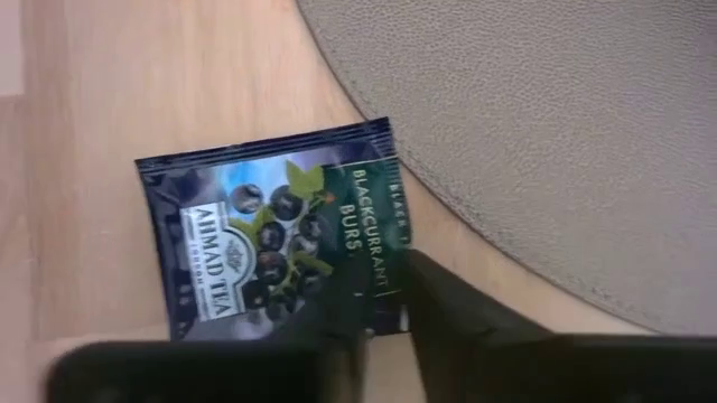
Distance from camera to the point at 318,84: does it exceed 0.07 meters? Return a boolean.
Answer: true
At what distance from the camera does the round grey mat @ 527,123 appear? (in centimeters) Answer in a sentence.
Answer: The range from the camera to the round grey mat @ 527,123 is 10.3 centimeters.
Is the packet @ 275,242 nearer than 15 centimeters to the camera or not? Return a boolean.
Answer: true
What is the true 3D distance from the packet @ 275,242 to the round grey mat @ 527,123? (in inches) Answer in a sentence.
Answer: The straight-line distance between the packet @ 275,242 and the round grey mat @ 527,123 is 3.0 inches.
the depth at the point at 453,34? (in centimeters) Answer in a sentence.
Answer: In camera coordinates, the point at 453,34 has a depth of 10.4 centimeters.
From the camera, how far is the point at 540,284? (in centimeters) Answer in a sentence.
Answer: The distance from the camera to the point at 540,284 is 9.8 centimeters.
